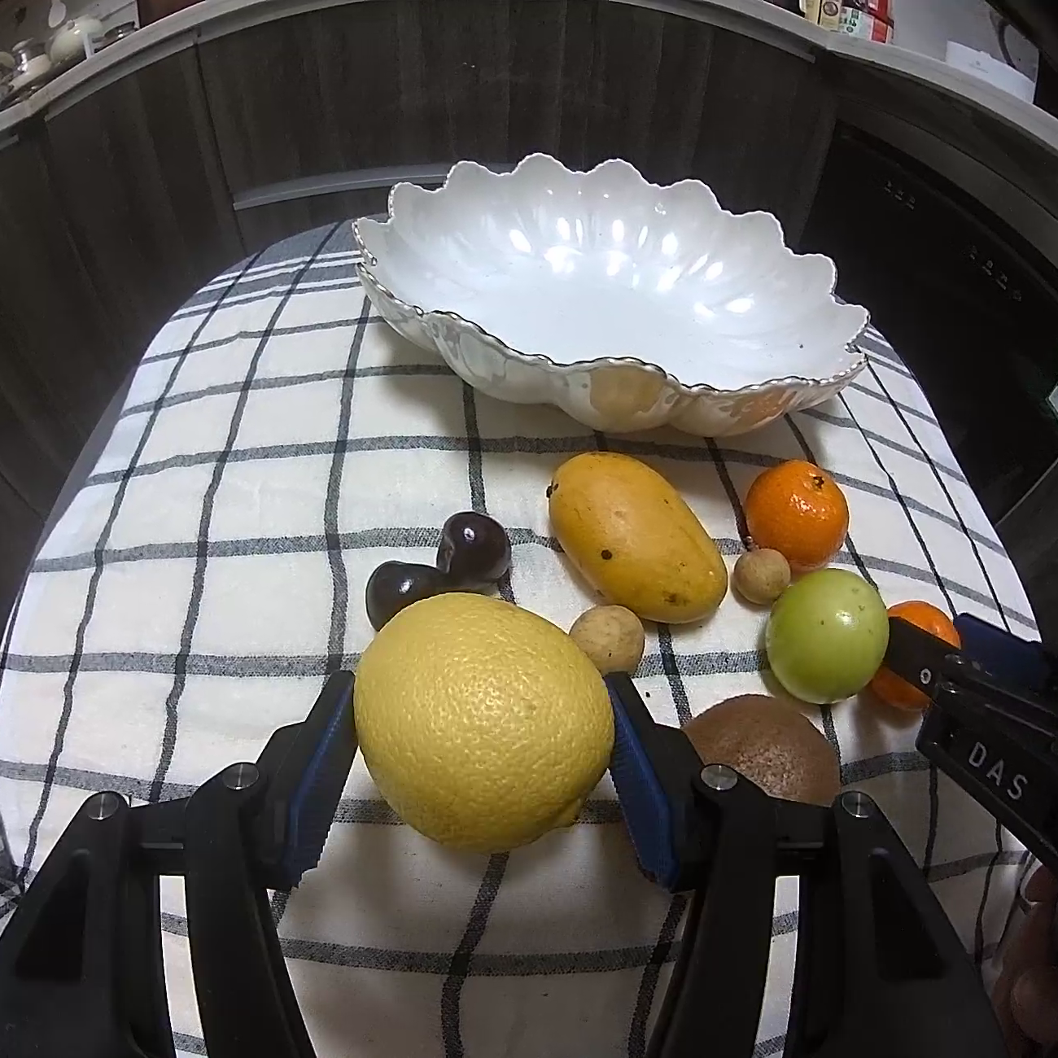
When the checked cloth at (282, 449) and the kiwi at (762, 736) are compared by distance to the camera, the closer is the kiwi.
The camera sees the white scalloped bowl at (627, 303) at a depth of 28.0 cm.
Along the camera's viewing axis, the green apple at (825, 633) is 13.4 cm out.
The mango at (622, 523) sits 16.1 cm from the camera.
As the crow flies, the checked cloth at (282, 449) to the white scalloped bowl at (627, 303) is 22.5 cm.
